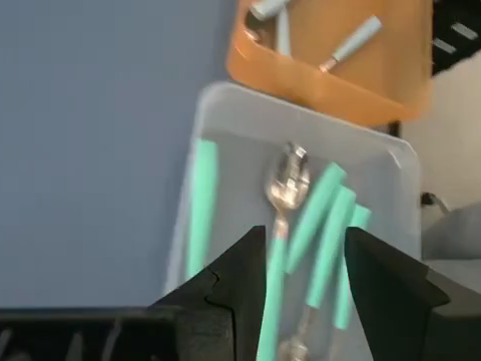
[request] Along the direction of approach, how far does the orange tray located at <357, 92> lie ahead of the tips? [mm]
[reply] 183 mm from the fingertips.
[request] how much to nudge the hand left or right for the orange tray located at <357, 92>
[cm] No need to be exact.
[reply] About 5 cm right.
